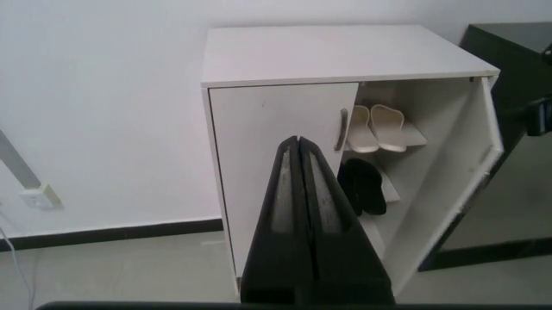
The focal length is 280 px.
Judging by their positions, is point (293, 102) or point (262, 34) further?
point (262, 34)

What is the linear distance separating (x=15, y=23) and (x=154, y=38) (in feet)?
0.832

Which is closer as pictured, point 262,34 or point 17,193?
point 262,34

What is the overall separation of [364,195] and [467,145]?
0.296 meters

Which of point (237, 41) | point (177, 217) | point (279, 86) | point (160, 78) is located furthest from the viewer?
point (177, 217)

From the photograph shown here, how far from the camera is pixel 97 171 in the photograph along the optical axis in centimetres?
81.9

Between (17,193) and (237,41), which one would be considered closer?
(237,41)

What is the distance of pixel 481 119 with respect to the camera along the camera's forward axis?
0.488 metres

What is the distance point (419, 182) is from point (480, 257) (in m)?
0.575

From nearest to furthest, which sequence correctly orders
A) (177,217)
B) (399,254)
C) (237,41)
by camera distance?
(237,41) → (399,254) → (177,217)

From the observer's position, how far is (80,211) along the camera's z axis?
91.9cm

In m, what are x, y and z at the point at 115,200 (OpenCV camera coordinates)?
(-0.512, 0.134, 0.904)

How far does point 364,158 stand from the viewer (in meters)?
0.905

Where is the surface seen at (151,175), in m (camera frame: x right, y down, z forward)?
(-0.373, 0.051, 0.854)

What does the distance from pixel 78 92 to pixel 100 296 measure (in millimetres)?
630

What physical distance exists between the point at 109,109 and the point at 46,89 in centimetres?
13.0

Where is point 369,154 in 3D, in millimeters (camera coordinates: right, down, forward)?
(306, -13, 914)

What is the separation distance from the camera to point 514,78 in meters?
0.580

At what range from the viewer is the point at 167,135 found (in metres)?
0.768

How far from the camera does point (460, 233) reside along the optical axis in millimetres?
823

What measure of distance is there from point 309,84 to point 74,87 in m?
0.563

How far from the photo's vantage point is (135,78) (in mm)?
654

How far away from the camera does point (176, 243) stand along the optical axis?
1026 mm
